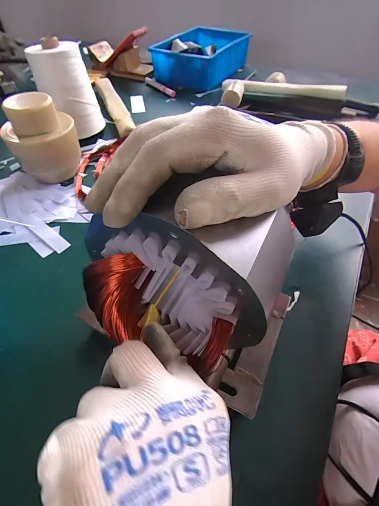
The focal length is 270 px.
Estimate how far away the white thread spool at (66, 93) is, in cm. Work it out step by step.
Opposite edges: (46, 38), (82, 139)
True size ≈ 21.5 cm
Size in the image = sqrt((82 - 46)^2 + (139 - 38)^2) = 107 px
Distance = focal length * true size / size in the image = 270 * 21.5 / 107 = 54.3 cm
